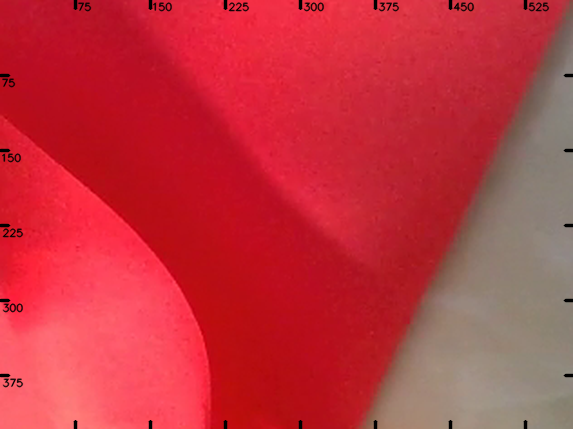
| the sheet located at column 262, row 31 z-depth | 3.5 inches |
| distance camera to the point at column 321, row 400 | 4.0 inches |
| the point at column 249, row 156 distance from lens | 3.7 inches |
